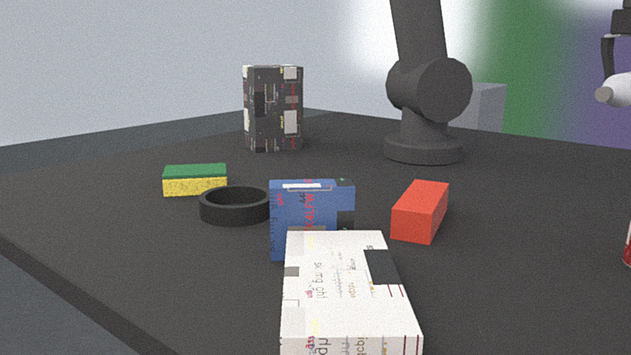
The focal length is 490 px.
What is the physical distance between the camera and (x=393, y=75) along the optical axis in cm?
88.3

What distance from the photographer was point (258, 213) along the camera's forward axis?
58.1 cm

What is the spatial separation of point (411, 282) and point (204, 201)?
26.8cm

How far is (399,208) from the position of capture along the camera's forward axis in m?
0.532

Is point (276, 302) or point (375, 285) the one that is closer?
point (375, 285)

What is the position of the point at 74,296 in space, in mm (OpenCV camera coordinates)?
(-222, 109, 450)

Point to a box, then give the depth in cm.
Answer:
(344, 297), 35.2 cm

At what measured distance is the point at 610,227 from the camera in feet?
1.908

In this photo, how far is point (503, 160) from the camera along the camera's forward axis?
2.903ft

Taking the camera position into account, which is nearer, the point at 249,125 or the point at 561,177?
the point at 561,177

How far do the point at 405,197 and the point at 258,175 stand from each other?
0.956 ft

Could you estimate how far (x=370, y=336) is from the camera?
1.010 ft

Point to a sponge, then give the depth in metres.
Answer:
(192,179), 0.673 metres

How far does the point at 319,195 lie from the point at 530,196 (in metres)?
0.371

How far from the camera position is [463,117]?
210.2 centimetres

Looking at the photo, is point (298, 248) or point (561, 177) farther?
point (561, 177)

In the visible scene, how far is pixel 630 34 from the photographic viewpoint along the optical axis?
964 mm

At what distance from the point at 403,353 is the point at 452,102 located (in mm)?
595

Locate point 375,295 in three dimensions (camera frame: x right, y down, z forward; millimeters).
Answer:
(43, 85, 355)
